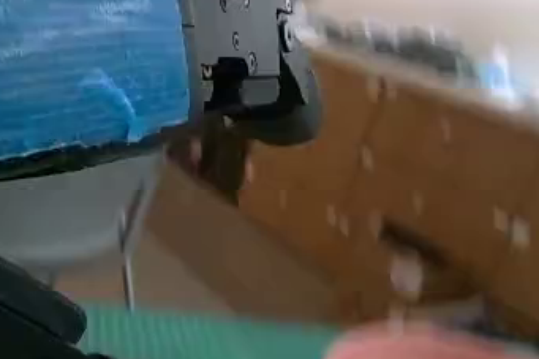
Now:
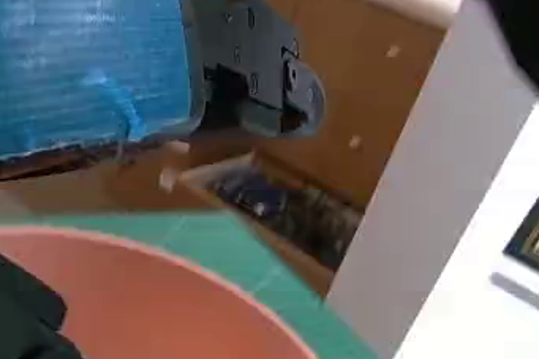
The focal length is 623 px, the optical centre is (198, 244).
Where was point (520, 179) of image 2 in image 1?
out of view
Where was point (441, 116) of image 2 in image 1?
out of view
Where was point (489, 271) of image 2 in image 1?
out of view
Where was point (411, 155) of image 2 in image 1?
out of view
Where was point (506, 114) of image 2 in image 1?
out of view
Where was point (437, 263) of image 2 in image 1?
out of view
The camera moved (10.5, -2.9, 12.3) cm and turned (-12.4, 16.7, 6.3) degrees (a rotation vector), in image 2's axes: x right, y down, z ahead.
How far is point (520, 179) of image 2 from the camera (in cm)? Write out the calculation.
Same point in image 1: out of view, so can't triangulate
Estimated depth ≈ 92.5 cm
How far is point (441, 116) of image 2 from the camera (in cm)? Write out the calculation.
Same point in image 1: out of view, so can't triangulate
Estimated depth ≈ 90.8 cm
